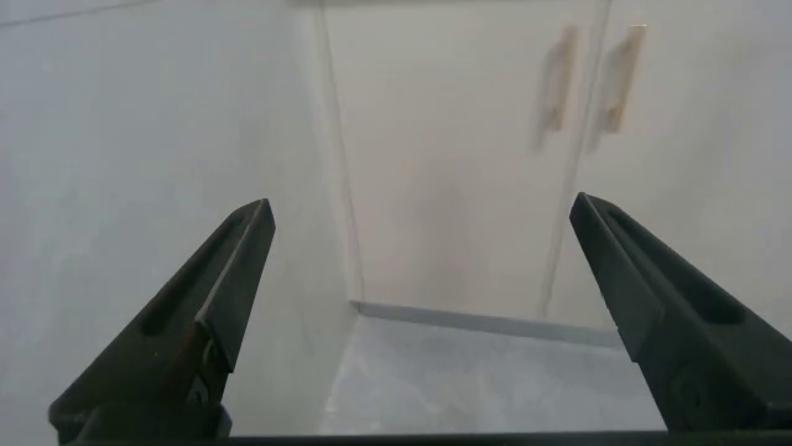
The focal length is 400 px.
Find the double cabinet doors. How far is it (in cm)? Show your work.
Location: (496, 161)
Edge pixels: (347, 159), (568, 159)
Apparent size = 568 - 347 = 221 px
Actual size: about 35.4 cm
Depth = focal length * actual size / apparent size = 400 * 35.4 / 221 = 64.1 cm
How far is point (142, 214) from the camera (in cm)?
37.8
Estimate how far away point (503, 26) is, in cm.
52.3
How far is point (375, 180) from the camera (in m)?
0.702
